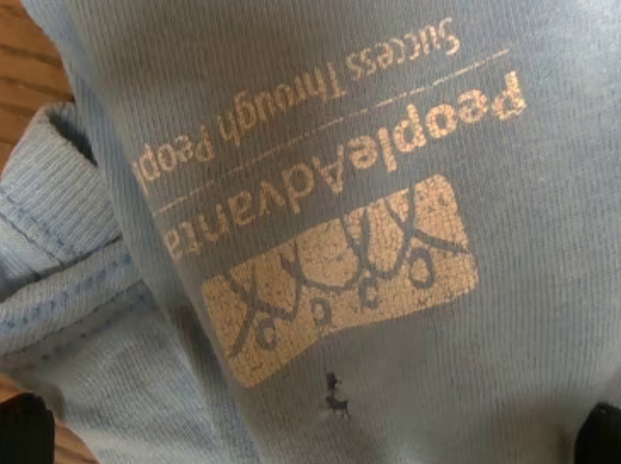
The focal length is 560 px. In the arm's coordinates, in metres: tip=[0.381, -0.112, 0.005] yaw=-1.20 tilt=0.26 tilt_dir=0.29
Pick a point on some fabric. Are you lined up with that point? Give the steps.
Fabric: at (431, 196)
Going straight down, the gripper lands at: (313, 428)
Gap right in the picture ~ 0.017 m
Gap up in the picture ~ 0.041 m
Picture right, in the arm's axes = (cos(yaw), sin(yaw)) = (cos(-1.20), sin(-1.20)) = (0.362, -0.932)
Picture up, in the arm's axes = (-sin(yaw), cos(yaw)) = (0.932, 0.362)
Move = gap right * picture right + gap up * picture up = 0.017 * (0.362, -0.932) + 0.041 * (0.932, 0.362) = (0.044, -0.001) m
Target = tip + move = (0.381, -0.112) + (0.044, -0.001) = (0.425, -0.113) m
Length of the move = sqrt(0.044**2 + (-0.001)**2) = 0.044 m
Lined up (within 0.02 m)? 0.044 >= 0.02, so no
